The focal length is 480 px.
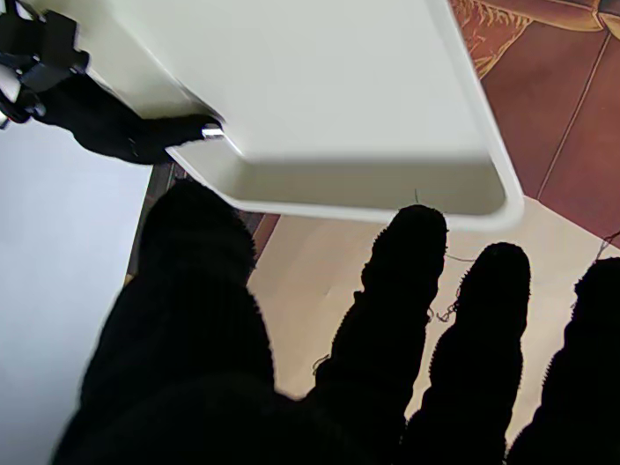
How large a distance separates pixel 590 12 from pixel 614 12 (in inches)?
1.44

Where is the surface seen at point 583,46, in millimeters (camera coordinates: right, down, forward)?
(421, -288, 686)

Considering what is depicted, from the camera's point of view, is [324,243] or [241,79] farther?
[324,243]

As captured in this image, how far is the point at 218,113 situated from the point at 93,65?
0.321 feet

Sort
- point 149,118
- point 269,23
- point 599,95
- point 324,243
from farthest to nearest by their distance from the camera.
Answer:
point 324,243, point 599,95, point 149,118, point 269,23

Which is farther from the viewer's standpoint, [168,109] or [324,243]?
[324,243]

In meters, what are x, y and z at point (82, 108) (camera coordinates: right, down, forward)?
(-0.166, -0.092, 0.387)

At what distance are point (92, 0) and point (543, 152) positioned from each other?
0.647 meters

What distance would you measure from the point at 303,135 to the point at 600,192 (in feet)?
1.667

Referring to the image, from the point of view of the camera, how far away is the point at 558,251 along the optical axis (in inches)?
28.02

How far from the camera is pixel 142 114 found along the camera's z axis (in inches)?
16.28

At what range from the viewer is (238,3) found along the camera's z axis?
32.2cm

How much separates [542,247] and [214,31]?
0.606 meters

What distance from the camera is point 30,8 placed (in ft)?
1.157

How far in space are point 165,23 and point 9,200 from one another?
34.86 inches

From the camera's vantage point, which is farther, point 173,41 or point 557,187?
point 557,187

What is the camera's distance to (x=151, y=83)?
40.9 centimetres

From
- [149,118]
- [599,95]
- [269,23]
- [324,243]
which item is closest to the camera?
[269,23]

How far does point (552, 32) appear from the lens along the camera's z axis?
724mm

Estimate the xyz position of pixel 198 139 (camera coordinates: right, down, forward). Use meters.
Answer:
(-0.091, -0.078, 0.424)

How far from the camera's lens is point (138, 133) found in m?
0.407

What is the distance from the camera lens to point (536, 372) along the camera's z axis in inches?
27.99

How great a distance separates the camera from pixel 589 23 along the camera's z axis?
0.677m
